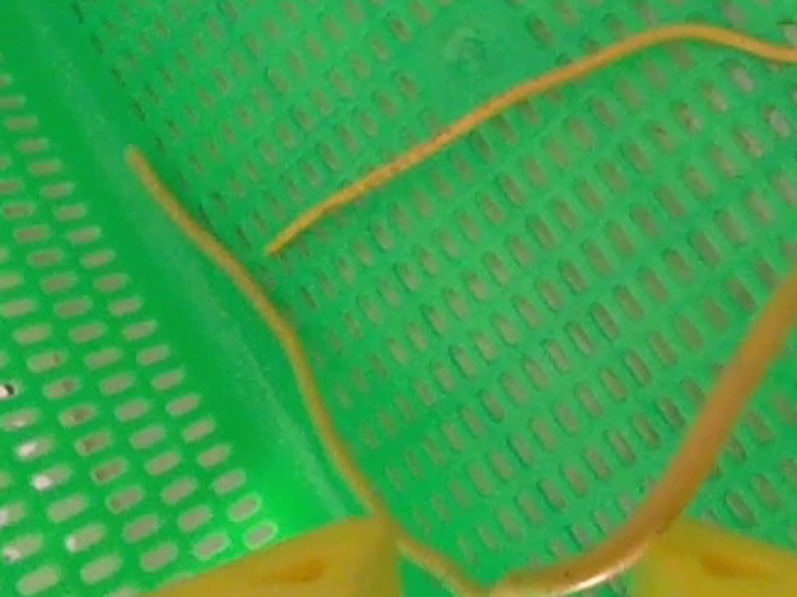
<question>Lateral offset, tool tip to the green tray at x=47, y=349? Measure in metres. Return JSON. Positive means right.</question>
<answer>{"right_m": -0.100}</answer>
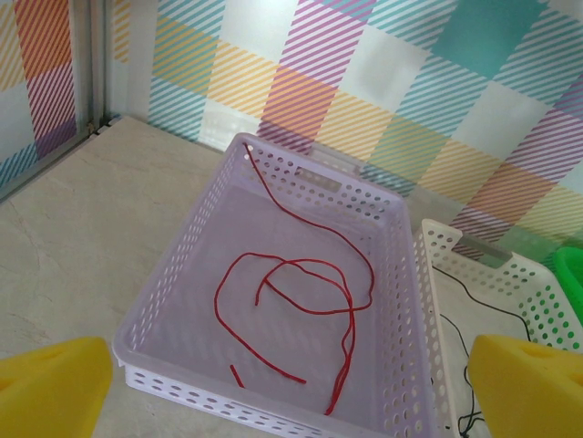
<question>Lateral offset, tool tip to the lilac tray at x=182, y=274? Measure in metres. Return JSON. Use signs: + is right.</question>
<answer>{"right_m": -0.113}</answer>
